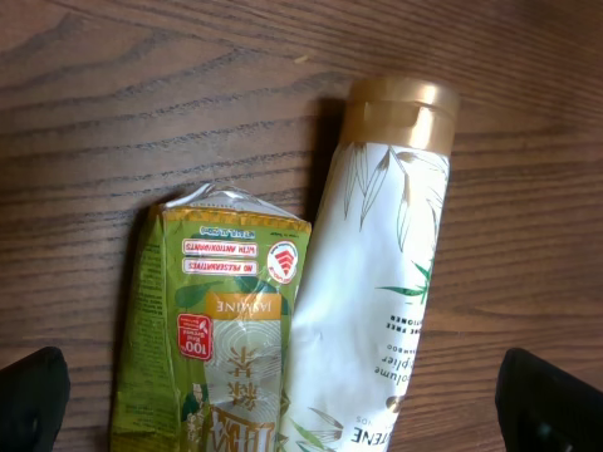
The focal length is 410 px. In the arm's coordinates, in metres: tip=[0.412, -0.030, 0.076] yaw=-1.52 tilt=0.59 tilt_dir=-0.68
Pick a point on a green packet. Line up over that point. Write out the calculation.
Green packet: at (221, 242)
Where the gripper would land: (223, 329)
Offset right in the picture ≈ -0.001 m
Offset up in the picture ≈ 0.027 m
Picture right, in the arm's axes = (cos(yaw), sin(yaw)) = (cos(-1.52), sin(-1.52)) = (0.051, -0.999)
Picture up, in the arm's axes = (-sin(yaw), cos(yaw)) = (0.999, 0.051)
Move = offset right × picture right + offset up × picture up = -0.001 × (0.051, -0.999) + 0.027 × (0.999, 0.051) = (0.027, 0.002) m
New position = tip + move = (0.412, -0.030) + (0.027, 0.002) = (0.439, -0.028) m
Length of the move = √(0.027² + 0.002²) = 0.027 m
Lined up already (within 0.02 m)? 0.027 ≥ 0.02, so no
